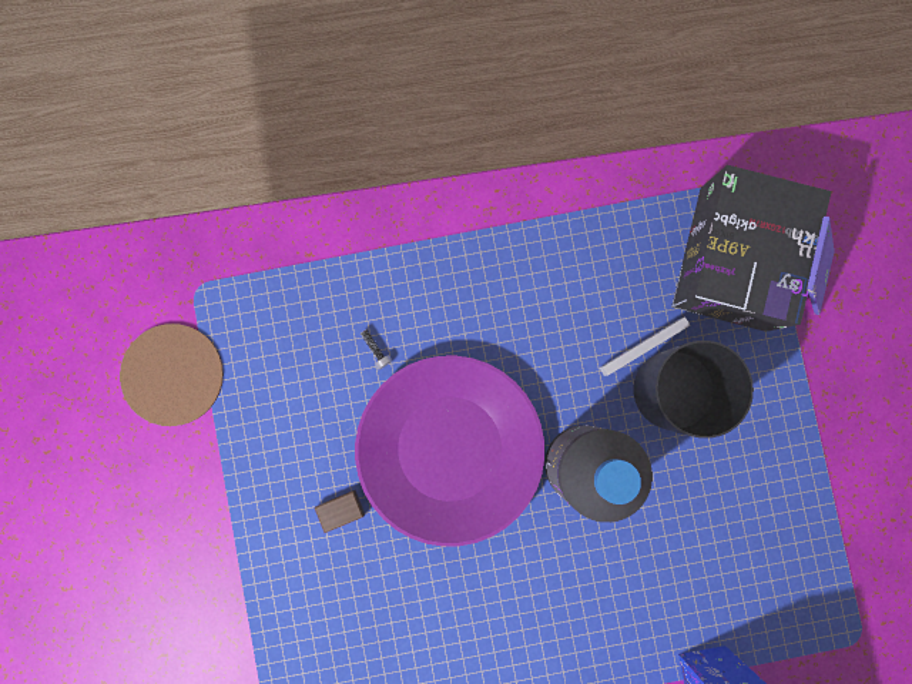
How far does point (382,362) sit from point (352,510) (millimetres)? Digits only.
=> 128
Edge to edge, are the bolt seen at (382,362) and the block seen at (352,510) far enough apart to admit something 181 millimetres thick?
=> no
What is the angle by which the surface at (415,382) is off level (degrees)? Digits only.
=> 36
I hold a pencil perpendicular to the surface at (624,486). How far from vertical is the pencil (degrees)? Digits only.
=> 0
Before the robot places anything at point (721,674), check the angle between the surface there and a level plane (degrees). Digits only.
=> 90
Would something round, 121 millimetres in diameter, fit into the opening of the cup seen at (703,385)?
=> no
